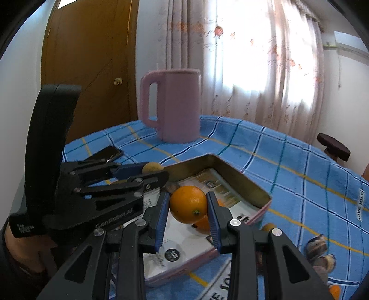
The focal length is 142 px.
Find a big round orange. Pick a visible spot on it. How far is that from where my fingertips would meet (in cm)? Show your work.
Where the fingertips would meet: at (187, 197), depth ≈ 12.9 cm
Big round orange: at (188, 204), depth ≈ 10.3 cm
Forward = object depth - fingertip depth = 10.3 - 12.9 = -2.6 cm
Right of the fingertips ≈ 0.1 cm
Down from the fingertips ≈ -0.2 cm
Straight-line distance = √(forward² + right² + down²) = √((-2.6)² + 0.1² + (-0.2)²) = 2.6 cm
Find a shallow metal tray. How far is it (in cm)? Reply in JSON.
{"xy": [265, 193], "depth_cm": 17.7}
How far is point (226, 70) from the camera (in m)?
0.90
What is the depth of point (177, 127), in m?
0.39
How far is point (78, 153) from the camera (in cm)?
31.5
